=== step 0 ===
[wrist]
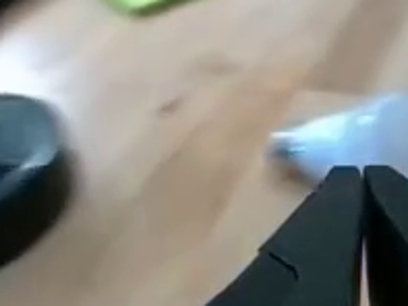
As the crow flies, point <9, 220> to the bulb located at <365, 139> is 7.0 inches.
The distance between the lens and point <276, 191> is 13.9 inches.
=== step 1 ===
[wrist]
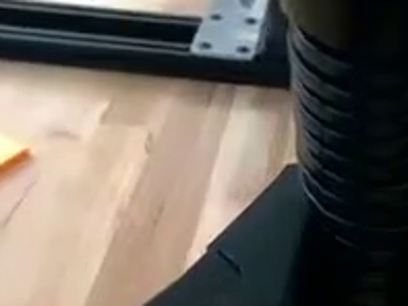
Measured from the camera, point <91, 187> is 16.7 inches away.
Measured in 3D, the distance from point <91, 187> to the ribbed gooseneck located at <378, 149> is 14.2 inches.
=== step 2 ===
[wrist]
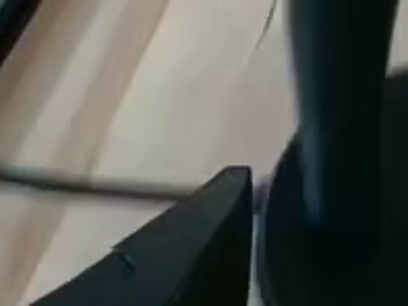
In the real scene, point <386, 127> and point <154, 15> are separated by 4.7 inches, point to point.
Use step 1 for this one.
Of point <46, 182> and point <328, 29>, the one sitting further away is point <46, 182>.
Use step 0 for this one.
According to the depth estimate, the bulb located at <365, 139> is 13.7 inches from the camera.
